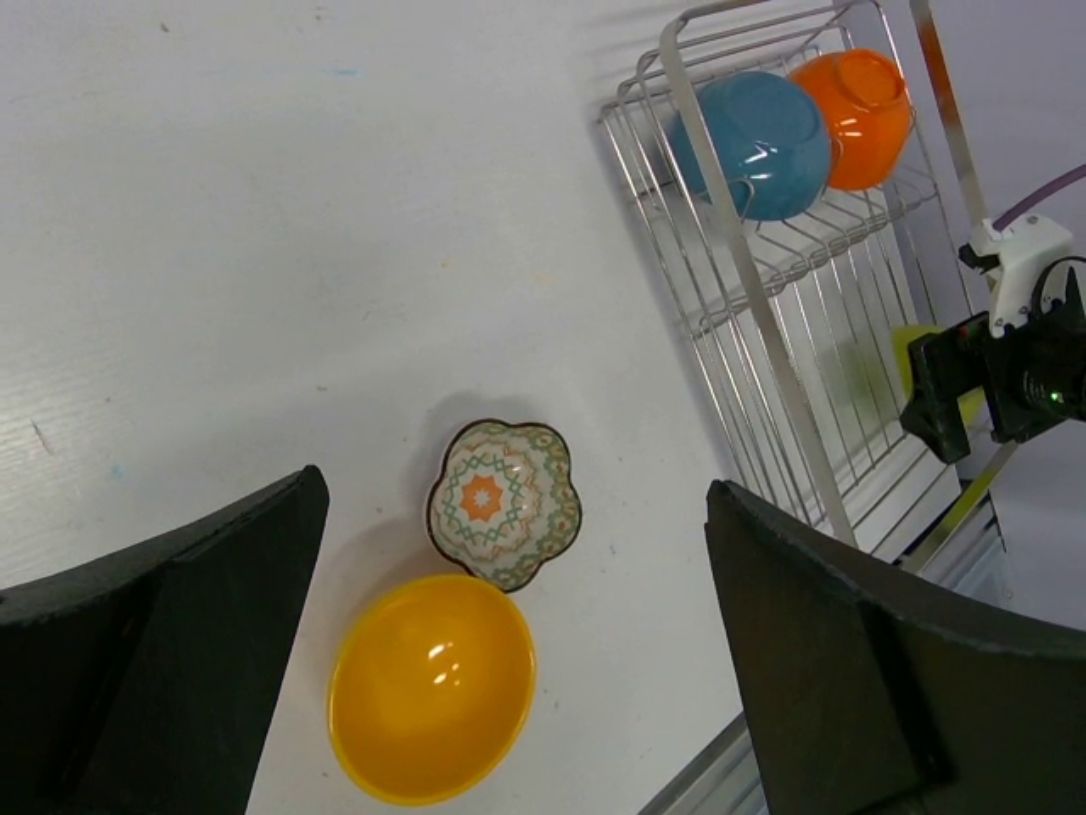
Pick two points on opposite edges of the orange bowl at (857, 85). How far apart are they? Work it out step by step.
Real size ≈ 10.0 cm
Edge pixels: (837, 54), (883, 180)
Size in the image = √((883 − 837)² + (180 − 54)²) = 134 px
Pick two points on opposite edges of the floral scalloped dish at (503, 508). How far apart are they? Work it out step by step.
Real size ≈ 8.9 cm
Edge pixels: (440, 476), (578, 528)
Size in the image = √((578 − 440)² + (528 − 476)²) = 147 px
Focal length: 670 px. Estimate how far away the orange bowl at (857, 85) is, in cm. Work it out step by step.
Depth = focal length × real size ÷ size in the image = 670 × 10.0 ÷ 134 = 50.0 cm
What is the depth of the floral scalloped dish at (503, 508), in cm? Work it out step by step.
Depth = focal length × real size ÷ size in the image = 670 × 8.9 ÷ 147 = 40.6 cm
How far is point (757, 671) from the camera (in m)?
0.113
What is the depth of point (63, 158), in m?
0.302
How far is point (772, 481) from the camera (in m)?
0.552
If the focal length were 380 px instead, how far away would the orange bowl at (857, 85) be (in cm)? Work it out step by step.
Depth = focal length × real size ÷ size in the image = 380 × 10.0 ÷ 134 = 28.4 cm
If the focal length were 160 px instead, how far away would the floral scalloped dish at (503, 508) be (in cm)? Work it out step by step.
Depth = focal length × real size ÷ size in the image = 160 × 8.9 ÷ 147 = 9.7 cm
